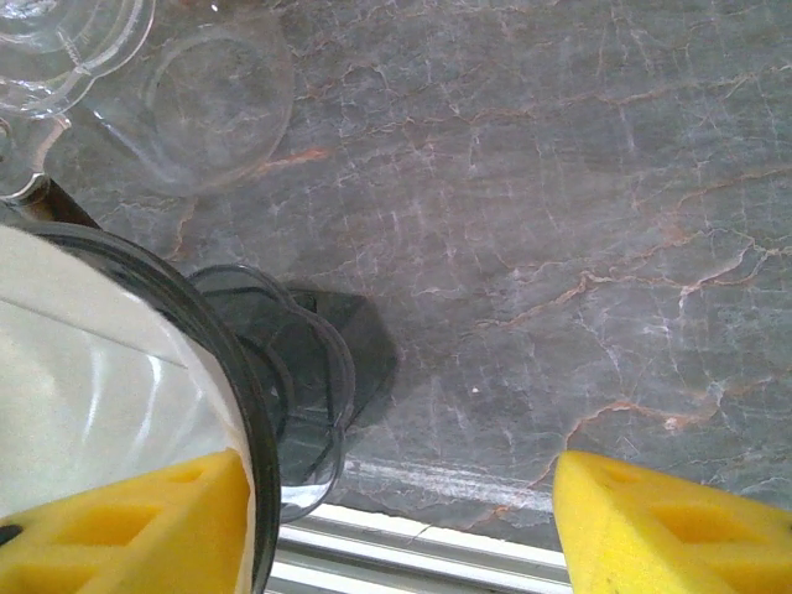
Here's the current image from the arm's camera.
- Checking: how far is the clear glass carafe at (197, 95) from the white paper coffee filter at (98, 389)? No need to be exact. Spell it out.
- two hundred ten millimetres
